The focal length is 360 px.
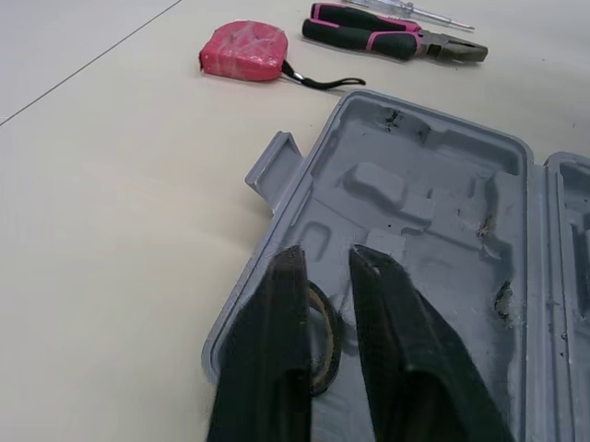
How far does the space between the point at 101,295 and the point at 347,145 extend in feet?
0.523

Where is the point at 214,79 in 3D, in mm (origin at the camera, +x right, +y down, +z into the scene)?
(-62, -107, 268)

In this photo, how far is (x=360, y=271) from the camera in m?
0.085

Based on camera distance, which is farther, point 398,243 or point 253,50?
point 253,50

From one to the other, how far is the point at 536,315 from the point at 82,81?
308mm

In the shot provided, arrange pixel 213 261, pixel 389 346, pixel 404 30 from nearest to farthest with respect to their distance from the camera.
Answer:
pixel 389 346 → pixel 213 261 → pixel 404 30

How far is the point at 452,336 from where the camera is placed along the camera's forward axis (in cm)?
6.5

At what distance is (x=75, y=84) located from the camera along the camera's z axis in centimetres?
25.2

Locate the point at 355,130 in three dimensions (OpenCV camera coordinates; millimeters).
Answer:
(38, -61, 238)

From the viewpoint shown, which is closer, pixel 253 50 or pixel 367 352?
pixel 367 352

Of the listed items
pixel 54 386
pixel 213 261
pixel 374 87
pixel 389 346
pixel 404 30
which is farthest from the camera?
pixel 404 30

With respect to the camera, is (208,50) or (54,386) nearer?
(54,386)

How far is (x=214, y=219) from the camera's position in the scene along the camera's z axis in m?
0.193

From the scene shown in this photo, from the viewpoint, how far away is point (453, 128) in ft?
0.738

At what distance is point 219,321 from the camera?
0.136 m

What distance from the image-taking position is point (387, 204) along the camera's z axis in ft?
0.621

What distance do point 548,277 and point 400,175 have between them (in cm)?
9.2

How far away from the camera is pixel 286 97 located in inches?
10.34

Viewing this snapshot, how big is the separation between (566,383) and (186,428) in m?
0.144

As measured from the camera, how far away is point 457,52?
30.3 cm

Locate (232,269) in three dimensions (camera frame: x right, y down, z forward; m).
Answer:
(-0.031, 0.022, 0.176)

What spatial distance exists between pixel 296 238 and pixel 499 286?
0.328 ft

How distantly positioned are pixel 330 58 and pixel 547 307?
0.784ft
